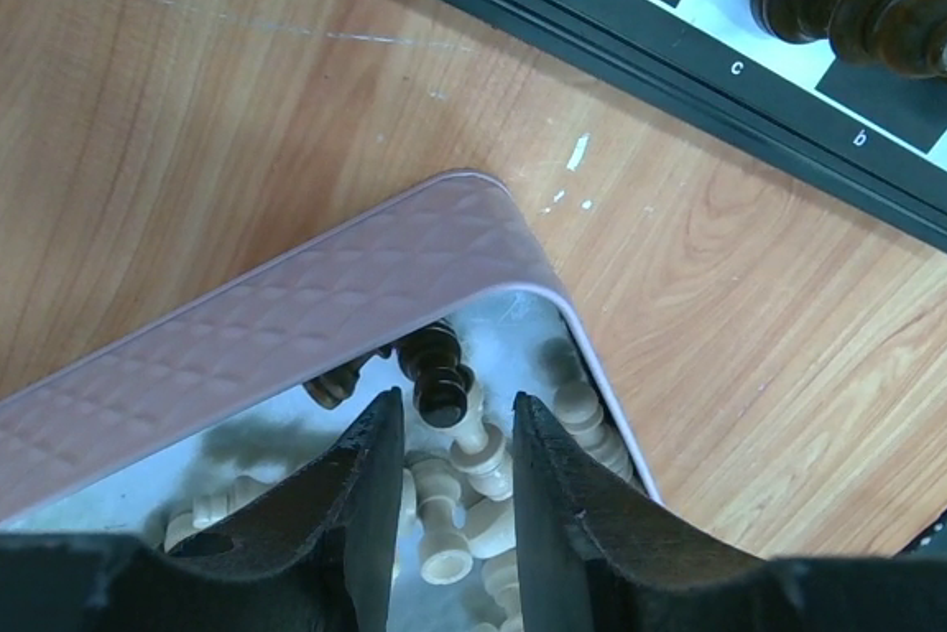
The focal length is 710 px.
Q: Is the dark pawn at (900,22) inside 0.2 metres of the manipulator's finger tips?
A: yes
